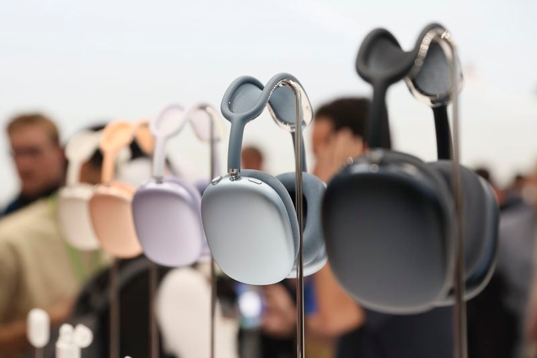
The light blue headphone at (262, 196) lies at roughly 572 mm from the camera.
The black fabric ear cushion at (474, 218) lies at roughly 552 mm from the camera.
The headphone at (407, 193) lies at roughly 490 mm from the camera.
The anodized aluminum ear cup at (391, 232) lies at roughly 495 mm from the camera.
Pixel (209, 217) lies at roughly 597 mm from the camera.
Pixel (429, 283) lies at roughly 494 mm from the camera.
